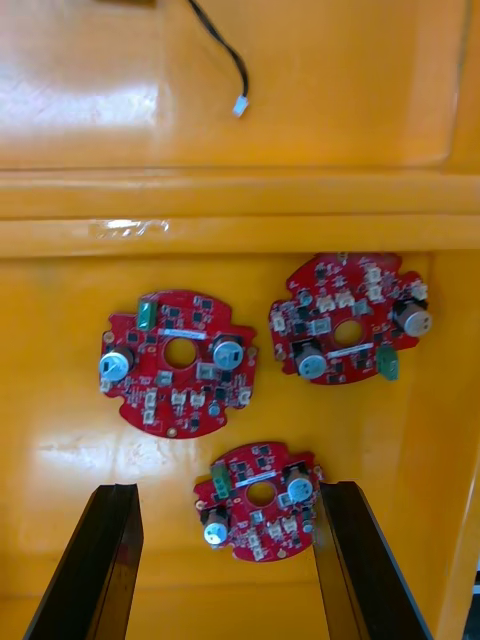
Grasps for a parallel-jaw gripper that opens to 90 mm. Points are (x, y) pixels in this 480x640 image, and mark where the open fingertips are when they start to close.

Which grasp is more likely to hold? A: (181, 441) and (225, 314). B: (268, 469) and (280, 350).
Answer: A

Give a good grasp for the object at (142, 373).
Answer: [[228, 437], [240, 316]]

